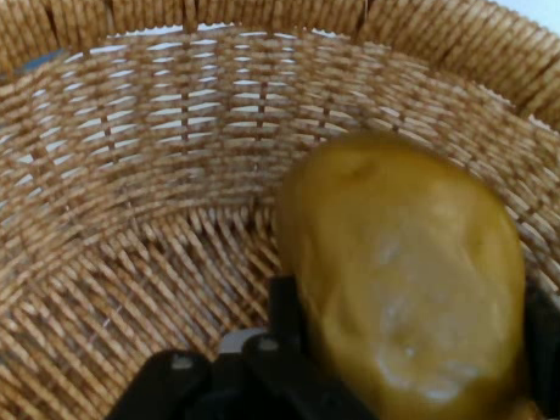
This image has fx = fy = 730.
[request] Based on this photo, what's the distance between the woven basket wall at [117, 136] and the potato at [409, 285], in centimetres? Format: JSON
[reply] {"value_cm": 10.5}
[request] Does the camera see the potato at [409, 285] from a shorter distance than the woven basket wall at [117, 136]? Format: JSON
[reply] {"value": true}
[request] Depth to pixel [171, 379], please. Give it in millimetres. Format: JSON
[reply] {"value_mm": 127}
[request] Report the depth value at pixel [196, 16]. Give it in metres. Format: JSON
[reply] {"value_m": 0.197}
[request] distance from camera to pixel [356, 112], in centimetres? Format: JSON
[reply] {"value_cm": 21.9}
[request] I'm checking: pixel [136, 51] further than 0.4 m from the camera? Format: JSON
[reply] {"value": false}
